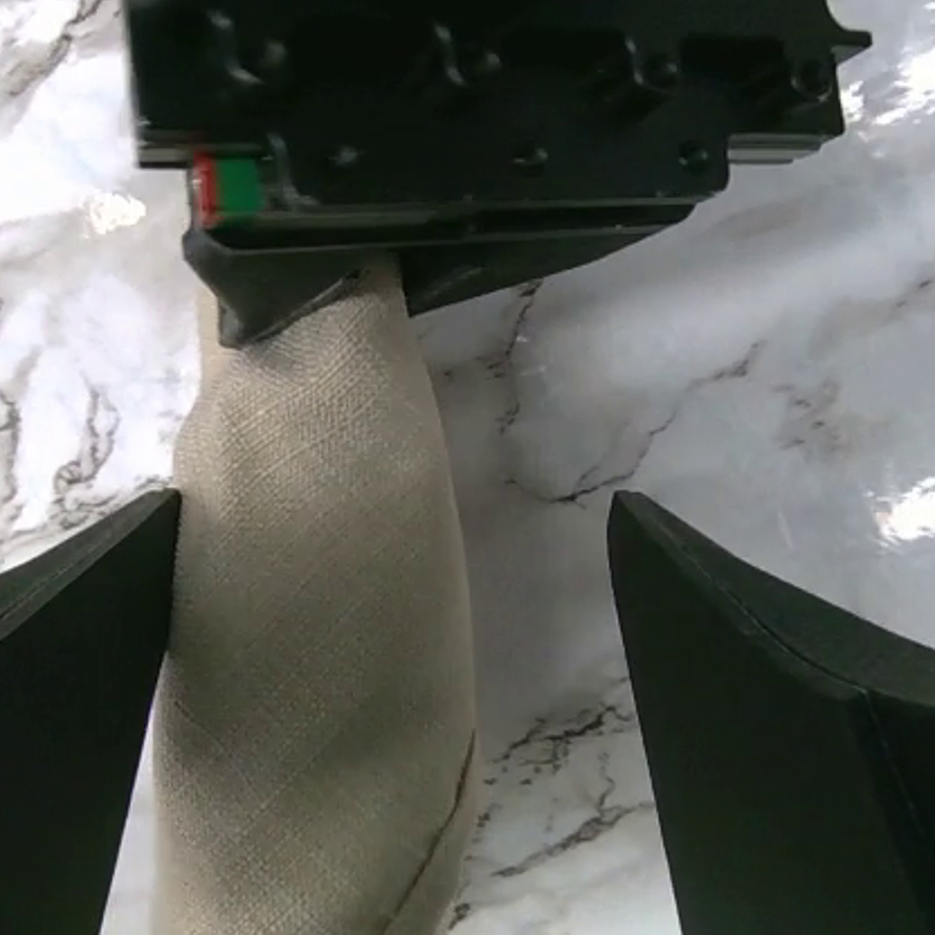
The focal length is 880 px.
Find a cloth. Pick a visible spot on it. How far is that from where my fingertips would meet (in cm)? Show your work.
Where the fingertips would meet: pixel (395, 517), depth: about 14.9 cm
Cloth: pixel (315, 738), depth: about 13.9 cm
Ahead = object depth - fingertip depth = 13.9 - 14.9 = -1.0 cm
Right of the fingertips: about -1.2 cm
Down from the fingertips: about 3.4 cm
Distance = sqrt(ahead^2 + right^2 + down^2) = sqrt((-1.0)^2 + (-1.2)^2 + 3.4^2) = 3.7 cm
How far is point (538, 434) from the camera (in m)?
0.190
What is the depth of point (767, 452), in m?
0.180
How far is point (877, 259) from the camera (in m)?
0.173
